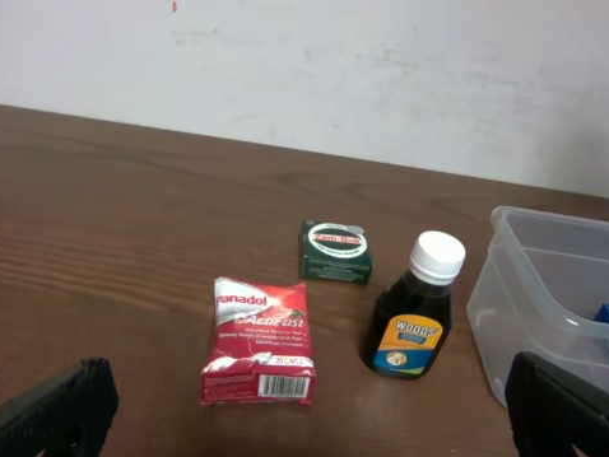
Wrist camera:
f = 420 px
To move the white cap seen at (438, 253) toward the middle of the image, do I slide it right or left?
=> Left
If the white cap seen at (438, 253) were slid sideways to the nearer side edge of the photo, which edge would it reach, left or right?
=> Right
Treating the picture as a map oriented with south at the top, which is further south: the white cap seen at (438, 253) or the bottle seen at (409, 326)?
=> The white cap
